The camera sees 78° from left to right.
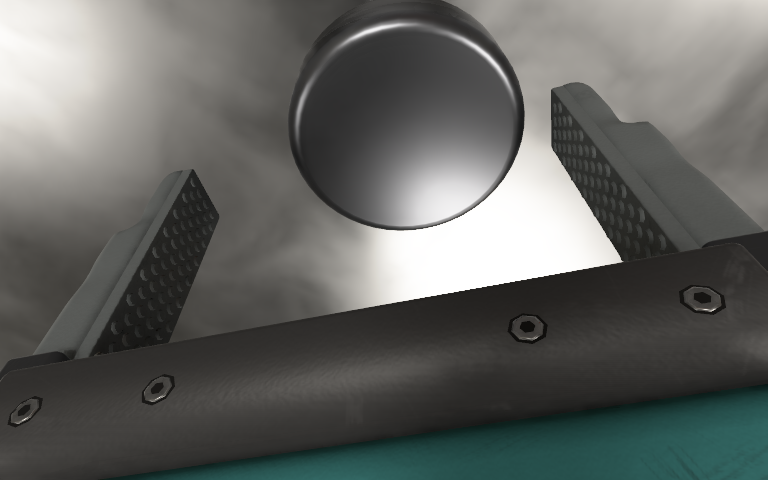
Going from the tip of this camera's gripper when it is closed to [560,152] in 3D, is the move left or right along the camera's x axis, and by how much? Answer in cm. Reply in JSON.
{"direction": "right", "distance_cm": 5.6}

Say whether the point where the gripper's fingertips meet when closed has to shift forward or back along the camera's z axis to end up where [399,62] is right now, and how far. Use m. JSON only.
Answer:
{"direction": "back", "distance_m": 0.037}

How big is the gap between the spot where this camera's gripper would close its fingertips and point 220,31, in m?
0.065

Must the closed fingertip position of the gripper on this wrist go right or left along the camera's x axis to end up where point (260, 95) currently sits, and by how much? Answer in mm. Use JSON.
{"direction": "left", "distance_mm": 40}

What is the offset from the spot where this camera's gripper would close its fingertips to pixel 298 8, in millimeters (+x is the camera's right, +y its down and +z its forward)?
(-23, -48, 1)

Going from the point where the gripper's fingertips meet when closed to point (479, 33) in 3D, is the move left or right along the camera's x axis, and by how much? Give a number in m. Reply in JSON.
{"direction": "right", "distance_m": 0.026}

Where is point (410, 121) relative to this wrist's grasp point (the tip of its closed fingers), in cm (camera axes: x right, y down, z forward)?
(1.1, -0.5, -2.7)

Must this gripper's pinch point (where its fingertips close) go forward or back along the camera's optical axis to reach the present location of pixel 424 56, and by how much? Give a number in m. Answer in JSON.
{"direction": "back", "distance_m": 0.038}

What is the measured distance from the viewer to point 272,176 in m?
0.191

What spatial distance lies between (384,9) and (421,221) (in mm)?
59

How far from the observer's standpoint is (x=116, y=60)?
0.160 m

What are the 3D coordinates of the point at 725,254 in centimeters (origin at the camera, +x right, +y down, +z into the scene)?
(4.4, 0.2, 6.1)

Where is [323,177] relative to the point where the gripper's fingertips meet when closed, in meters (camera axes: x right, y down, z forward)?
(-0.013, 0.009, -0.017)

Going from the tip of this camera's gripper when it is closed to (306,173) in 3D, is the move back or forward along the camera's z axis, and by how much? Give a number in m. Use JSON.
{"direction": "back", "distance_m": 0.018}

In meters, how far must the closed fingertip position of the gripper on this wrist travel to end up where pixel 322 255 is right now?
0.079

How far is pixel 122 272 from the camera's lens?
11.4cm

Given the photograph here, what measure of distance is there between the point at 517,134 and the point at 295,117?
5.9 centimetres

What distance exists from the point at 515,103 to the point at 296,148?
0.058m

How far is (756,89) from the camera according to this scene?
0.566ft

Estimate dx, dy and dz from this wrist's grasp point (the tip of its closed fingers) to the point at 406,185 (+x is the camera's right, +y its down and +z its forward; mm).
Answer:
(10, 11, -15)
